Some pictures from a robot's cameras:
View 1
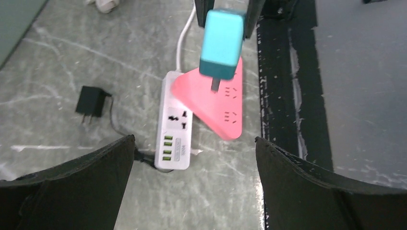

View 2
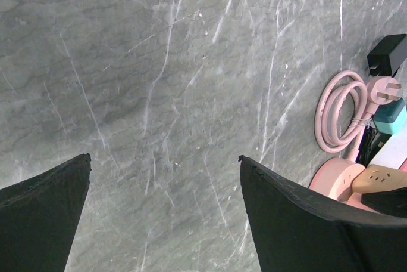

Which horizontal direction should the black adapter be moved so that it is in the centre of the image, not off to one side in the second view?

left

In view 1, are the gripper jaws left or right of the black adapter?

right

